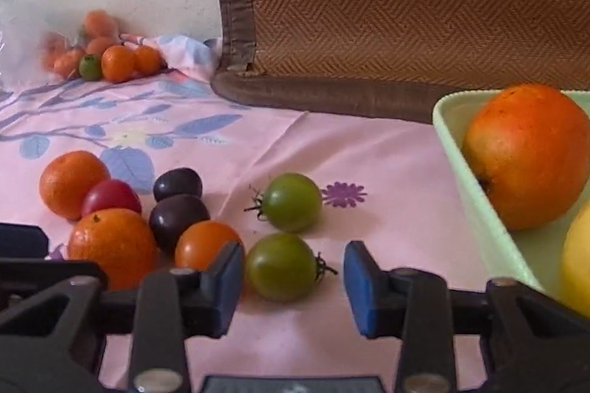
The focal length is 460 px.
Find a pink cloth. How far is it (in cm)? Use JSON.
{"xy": [384, 175], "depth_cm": 25.9}
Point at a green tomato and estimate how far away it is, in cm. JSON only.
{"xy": [282, 269], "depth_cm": 16.8}
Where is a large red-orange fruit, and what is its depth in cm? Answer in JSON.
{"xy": [530, 145], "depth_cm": 16.8}
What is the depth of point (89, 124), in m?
0.342
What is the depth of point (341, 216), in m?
0.227
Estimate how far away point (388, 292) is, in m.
0.098
